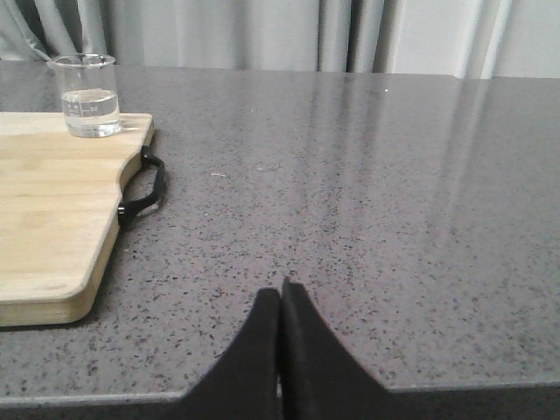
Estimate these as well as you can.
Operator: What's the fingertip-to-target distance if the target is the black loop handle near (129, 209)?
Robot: My estimate: 0.188 metres.
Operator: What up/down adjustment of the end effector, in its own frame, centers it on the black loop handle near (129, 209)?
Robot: Shift 0.031 metres down.
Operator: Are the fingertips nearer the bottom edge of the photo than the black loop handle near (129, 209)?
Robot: Yes.
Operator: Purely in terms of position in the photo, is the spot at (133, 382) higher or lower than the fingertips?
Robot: In the photo, the spot at (133, 382) appears lower than the fingertips.
